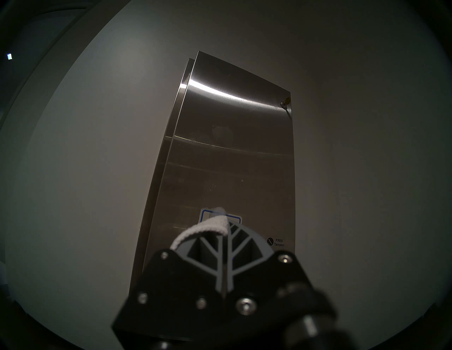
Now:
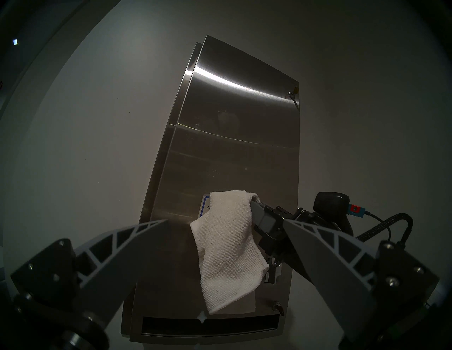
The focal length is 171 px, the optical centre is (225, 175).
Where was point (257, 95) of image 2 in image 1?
[250, 105]
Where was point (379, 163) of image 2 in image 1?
[373, 166]
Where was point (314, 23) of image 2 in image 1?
[303, 31]
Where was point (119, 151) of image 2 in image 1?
[117, 165]
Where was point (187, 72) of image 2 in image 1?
[182, 85]
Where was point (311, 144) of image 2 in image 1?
[305, 150]
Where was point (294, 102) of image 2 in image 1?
[286, 111]
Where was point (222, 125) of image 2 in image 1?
[218, 136]
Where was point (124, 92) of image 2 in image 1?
[120, 107]
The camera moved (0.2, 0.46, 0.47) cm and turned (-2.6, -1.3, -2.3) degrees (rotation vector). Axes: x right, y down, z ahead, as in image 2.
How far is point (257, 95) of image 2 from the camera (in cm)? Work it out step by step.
Same point in image 1: (250, 105)
Lens distortion: small
Corrected for the turn = (250, 105) rotated by (2.6, 1.3, 2.3) degrees = (258, 97)
Disparity in y = 97 - 95 = 2 px, too small to triangulate
Depth ≈ 41.3 cm
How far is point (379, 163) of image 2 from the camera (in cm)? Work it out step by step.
Same point in image 1: (373, 166)
Lens distortion: too large to triangulate
Depth ≈ 48.7 cm
